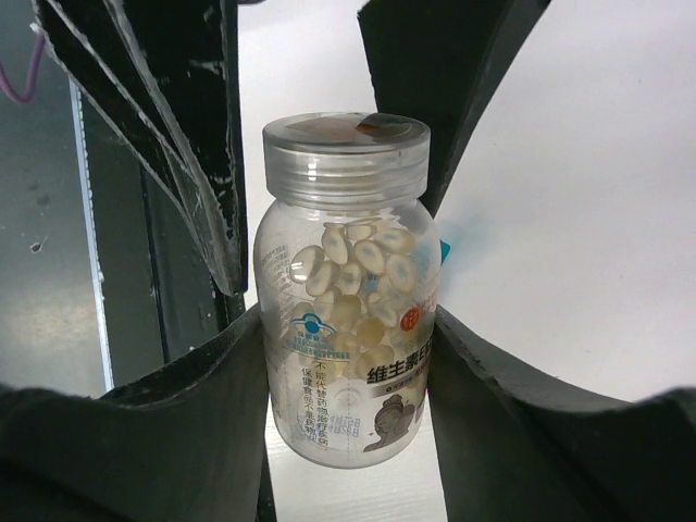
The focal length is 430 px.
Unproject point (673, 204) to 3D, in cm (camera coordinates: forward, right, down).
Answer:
(38.8, 29.6, -5.4)

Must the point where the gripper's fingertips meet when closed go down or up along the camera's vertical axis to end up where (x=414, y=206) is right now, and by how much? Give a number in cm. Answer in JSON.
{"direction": "up", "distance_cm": 3.1}

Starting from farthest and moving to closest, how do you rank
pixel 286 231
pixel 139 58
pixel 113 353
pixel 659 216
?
pixel 113 353 → pixel 659 216 → pixel 286 231 → pixel 139 58

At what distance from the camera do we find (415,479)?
1.298ft

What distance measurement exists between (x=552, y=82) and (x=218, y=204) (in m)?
0.41

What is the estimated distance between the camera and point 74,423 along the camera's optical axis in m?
0.05

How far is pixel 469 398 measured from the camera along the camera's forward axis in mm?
89

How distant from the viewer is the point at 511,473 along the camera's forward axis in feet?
0.22

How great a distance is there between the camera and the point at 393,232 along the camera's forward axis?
0.10 metres

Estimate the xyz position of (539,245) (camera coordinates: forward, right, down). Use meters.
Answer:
(0.398, 0.175, -0.017)

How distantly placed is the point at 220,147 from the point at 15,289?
1.613ft

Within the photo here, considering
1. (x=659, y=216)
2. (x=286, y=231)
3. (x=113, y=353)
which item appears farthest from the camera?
(x=113, y=353)

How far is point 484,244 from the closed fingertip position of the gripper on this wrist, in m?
0.28

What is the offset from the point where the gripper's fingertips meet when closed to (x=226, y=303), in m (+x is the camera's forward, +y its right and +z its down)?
(0.280, -0.126, 0.024)

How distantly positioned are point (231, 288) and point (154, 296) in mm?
356

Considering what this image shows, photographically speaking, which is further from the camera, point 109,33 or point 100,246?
point 100,246

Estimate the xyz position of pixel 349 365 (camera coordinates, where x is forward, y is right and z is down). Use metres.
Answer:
(0.106, -0.001, 0.025)

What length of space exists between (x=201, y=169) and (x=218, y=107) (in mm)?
14

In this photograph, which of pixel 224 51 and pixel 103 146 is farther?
pixel 103 146

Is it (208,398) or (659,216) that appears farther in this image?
(659,216)

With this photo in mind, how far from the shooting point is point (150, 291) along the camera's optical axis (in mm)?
430

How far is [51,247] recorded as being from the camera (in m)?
0.45

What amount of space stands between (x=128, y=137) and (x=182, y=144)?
0.118ft

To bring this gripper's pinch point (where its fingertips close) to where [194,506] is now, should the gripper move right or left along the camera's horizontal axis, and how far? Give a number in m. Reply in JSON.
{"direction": "left", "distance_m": 0.028}

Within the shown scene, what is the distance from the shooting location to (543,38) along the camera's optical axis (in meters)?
0.41

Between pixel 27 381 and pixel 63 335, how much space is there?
6.1cm

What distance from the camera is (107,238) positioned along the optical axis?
1.439ft
